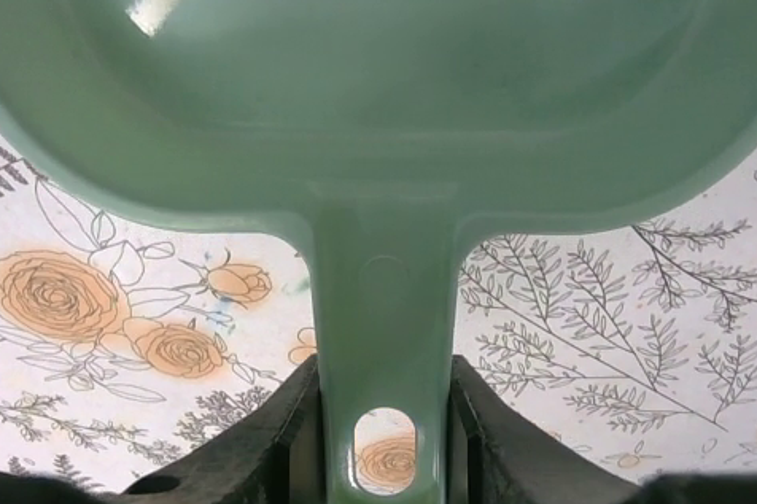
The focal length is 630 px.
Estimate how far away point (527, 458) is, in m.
0.084
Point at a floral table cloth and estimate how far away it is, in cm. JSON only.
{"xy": [73, 342], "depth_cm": 20.5}
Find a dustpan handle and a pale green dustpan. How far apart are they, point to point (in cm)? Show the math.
Dustpan handle: at (385, 259), depth ~ 11.1 cm
Pale green dustpan: at (380, 85), depth ~ 12.3 cm
Difference across the image ~ 3.5 cm
Depth difference = 12.3 - 11.1 = 1.2 cm
Distance = sqrt(difference across the image**2 + depth difference**2) = sqrt(3.5**2 + 1.2**2) = 3.7 cm
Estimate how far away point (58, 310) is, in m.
0.195
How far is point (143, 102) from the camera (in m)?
0.118
